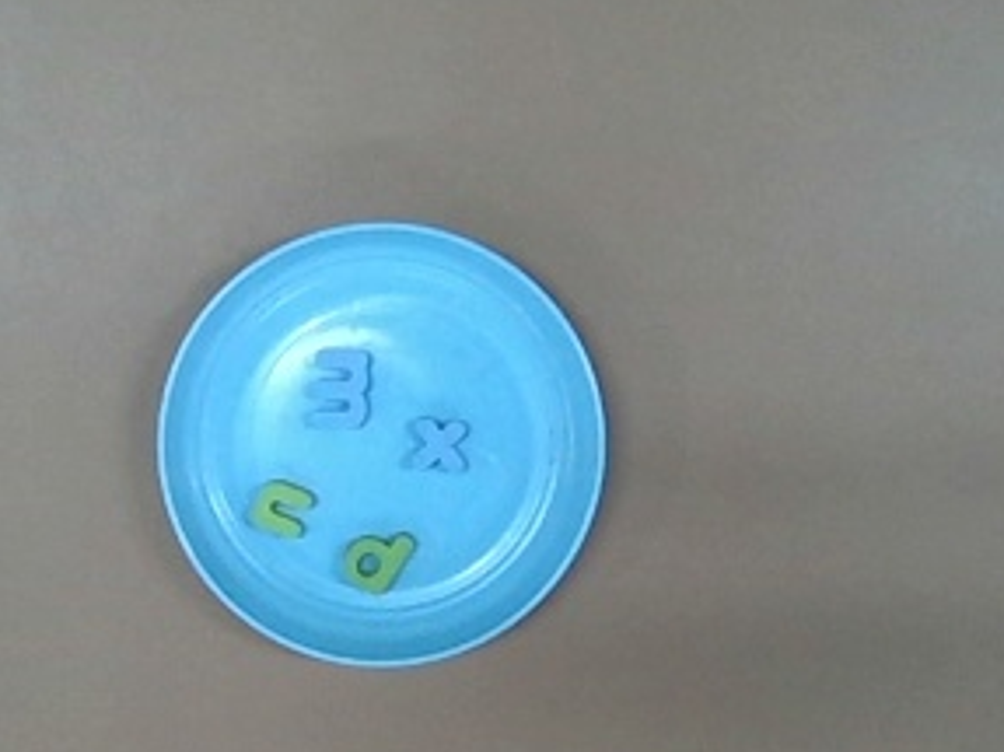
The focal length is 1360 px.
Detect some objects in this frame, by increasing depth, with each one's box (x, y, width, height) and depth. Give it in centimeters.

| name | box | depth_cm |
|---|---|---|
| blue letter | [308, 346, 63, 84] | 62.4 |
| blue plate | [157, 224, 448, 444] | 62.7 |
| blue letter | [406, 416, 63, 56] | 62.8 |
| green letter | [248, 479, 70, 60] | 63.0 |
| green letter | [343, 532, 73, 63] | 63.4 |

